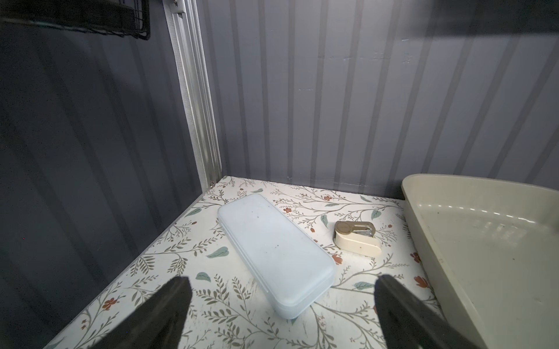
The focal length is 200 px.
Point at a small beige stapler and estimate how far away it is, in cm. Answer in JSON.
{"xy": [356, 238], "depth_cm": 28.6}
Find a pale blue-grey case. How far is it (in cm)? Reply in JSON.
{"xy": [272, 251], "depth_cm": 26.0}
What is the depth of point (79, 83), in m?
0.254
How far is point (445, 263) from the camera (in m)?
0.206
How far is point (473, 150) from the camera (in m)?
0.369
